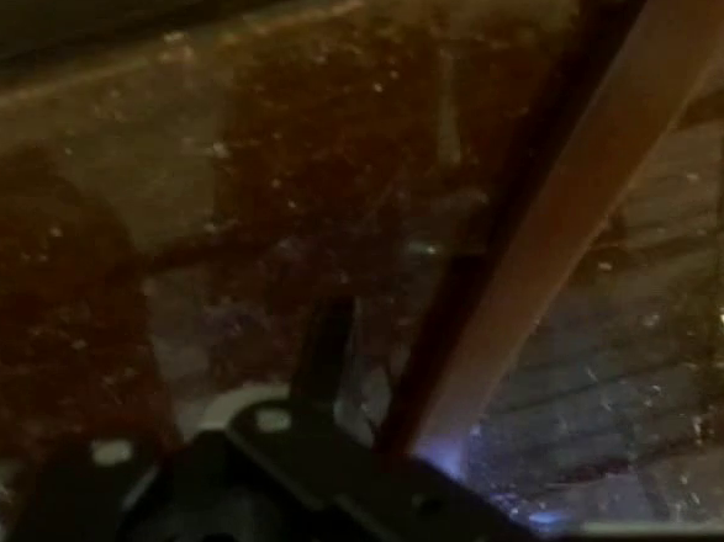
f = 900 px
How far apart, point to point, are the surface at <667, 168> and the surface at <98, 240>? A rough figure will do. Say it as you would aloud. Fourteen centimetres
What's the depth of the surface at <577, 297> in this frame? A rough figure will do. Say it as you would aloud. Twenty-five centimetres
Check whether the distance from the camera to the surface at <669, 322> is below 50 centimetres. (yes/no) Yes
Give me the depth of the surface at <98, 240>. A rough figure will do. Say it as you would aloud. Twenty-one centimetres
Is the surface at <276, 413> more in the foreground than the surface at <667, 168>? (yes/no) Yes
